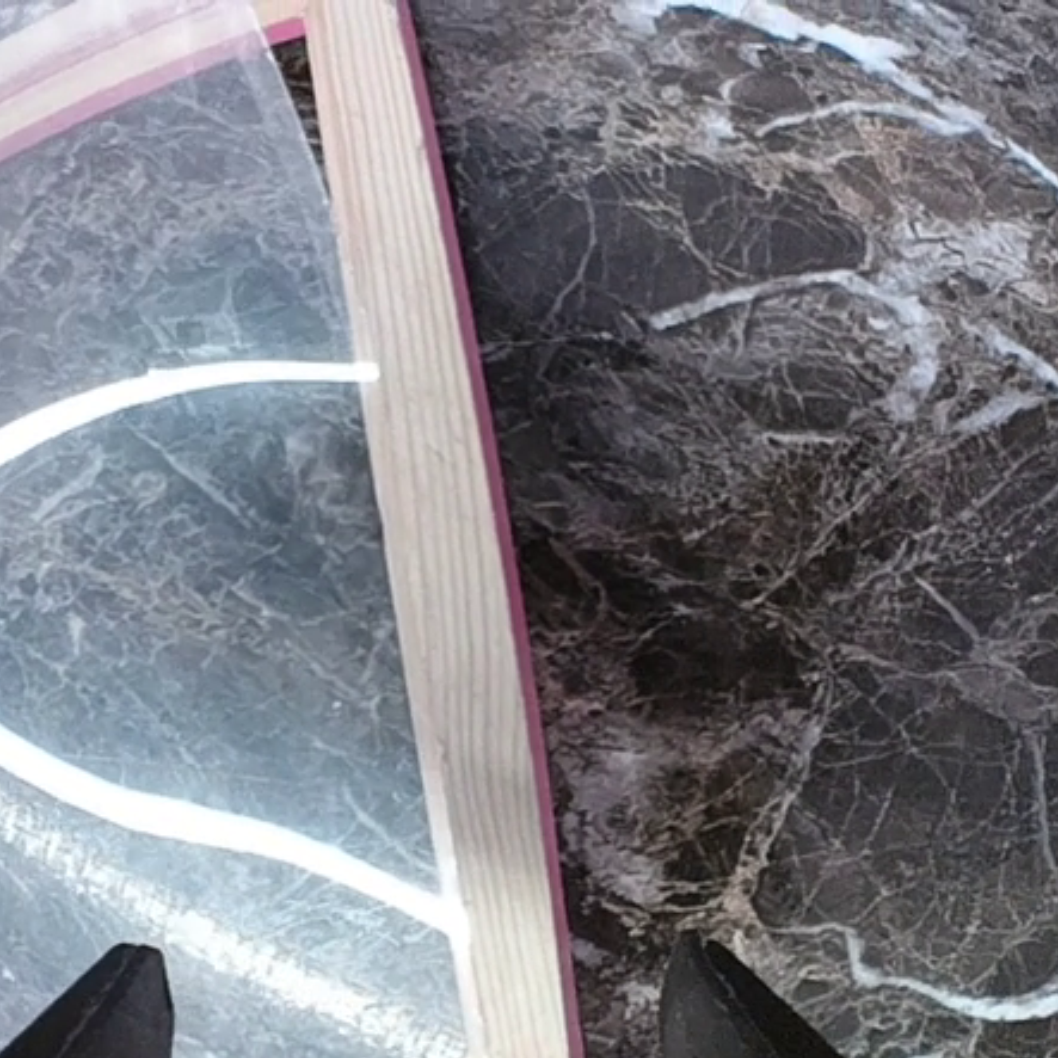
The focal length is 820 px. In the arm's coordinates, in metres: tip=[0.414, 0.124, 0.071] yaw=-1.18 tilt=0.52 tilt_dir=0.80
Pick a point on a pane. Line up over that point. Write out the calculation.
Pane: pixel (29, 579)
Where the gripper would land: (480, 864)
Offset right in the image: about -0.103 m
Offset up in the image: about 0.053 m
Image right, in the arm's axes = (cos(yaw), sin(yaw)) = (cos(-1.18), sin(-1.18)) = (0.381, -0.925)
Image up, in the arm's axes = (-sin(yaw), cos(yaw)) = (0.925, 0.381)
Move = offset right * image right + offset up * image up = -0.103 * (0.381, -0.925) + 0.053 * (0.925, 0.381) = (0.010, 0.115) m
New position = tip + move = (0.414, 0.124) + (0.010, 0.115) = (0.424, 0.239) m
Distance to move = sqrt(0.010^2 + 0.115^2) = 0.115 m
Lined up before moving (within 0.02 m)? 0.115 >= 0.02, so no
